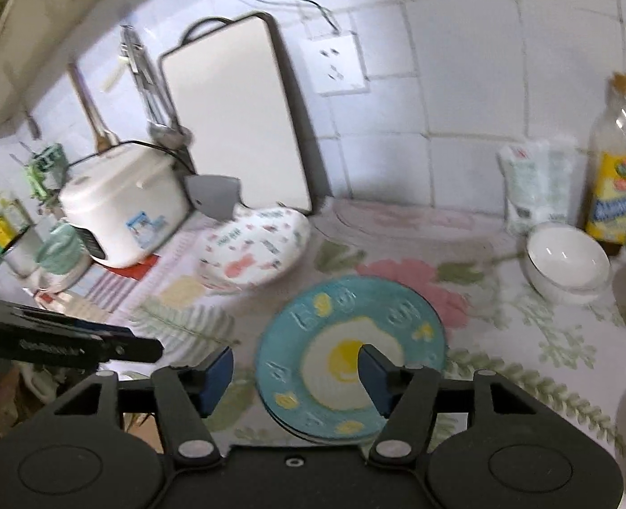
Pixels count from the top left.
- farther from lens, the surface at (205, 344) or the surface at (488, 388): surface at (205, 344)
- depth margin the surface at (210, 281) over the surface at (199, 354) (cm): 10.5
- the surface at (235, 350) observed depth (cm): 41.5
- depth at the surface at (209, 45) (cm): 47.5
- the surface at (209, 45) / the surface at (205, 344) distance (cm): 48.8
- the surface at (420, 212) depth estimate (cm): 53.1
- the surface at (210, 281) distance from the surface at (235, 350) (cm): 15.6
